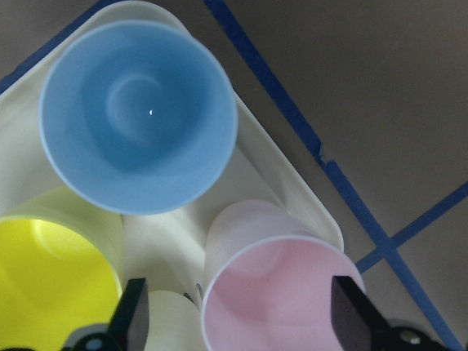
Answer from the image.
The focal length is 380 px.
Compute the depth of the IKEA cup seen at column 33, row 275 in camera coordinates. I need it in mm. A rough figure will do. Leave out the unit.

216

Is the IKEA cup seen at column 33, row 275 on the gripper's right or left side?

left

